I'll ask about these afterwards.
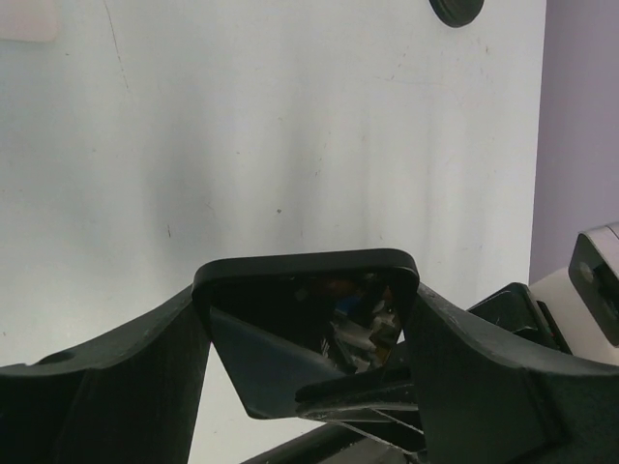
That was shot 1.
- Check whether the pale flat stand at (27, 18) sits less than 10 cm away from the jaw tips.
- Nope.
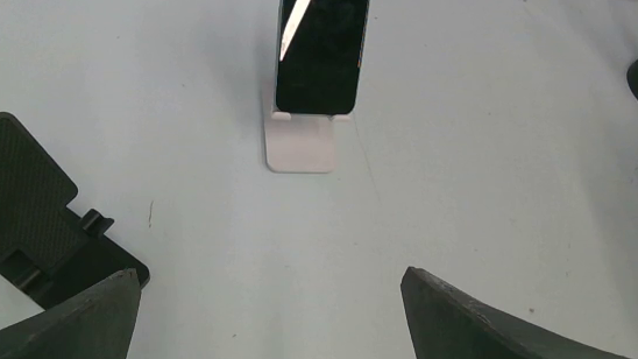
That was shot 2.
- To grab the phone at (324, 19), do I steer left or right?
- Right.
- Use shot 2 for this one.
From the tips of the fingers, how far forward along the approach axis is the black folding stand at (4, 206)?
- About 9 cm.
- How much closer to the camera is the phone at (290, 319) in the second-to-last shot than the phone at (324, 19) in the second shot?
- 21 cm.
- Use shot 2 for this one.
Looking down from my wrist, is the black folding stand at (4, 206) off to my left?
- Yep.
